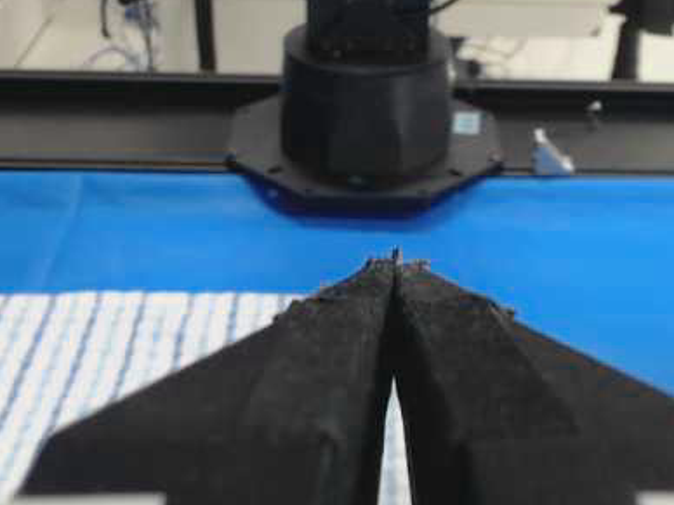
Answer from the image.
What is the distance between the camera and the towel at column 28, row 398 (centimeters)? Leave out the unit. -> 59.3
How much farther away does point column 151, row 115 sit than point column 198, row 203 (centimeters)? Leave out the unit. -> 13.3
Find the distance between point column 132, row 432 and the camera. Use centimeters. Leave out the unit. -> 8.1
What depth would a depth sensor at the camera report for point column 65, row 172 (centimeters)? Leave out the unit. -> 81.0
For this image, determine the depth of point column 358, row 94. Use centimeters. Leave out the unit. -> 74.6
